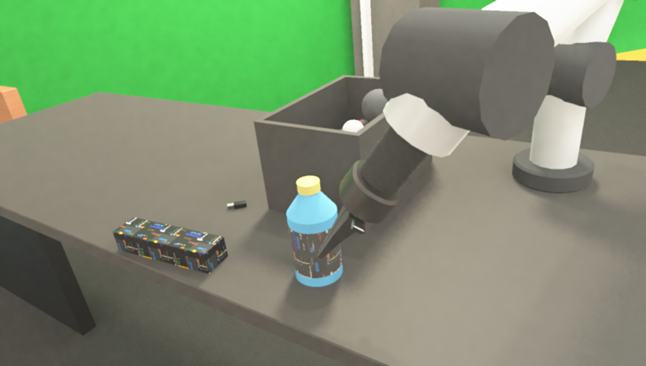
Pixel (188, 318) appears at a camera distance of 1716 millimetres.
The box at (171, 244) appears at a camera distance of 700 millimetres.
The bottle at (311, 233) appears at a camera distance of 597 millimetres.
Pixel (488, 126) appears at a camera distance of 364 millimetres.
